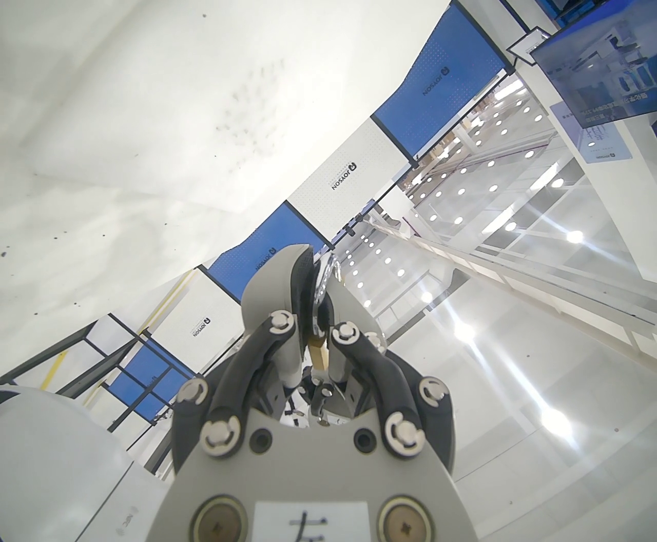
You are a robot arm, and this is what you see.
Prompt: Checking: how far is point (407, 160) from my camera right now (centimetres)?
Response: around 300 centimetres

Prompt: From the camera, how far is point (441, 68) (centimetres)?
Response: around 269 centimetres

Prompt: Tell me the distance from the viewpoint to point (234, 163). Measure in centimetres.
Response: around 22 centimetres

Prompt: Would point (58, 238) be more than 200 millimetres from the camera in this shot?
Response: nope

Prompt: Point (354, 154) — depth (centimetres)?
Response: around 304 centimetres

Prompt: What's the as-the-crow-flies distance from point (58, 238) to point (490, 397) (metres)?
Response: around 8.23 metres

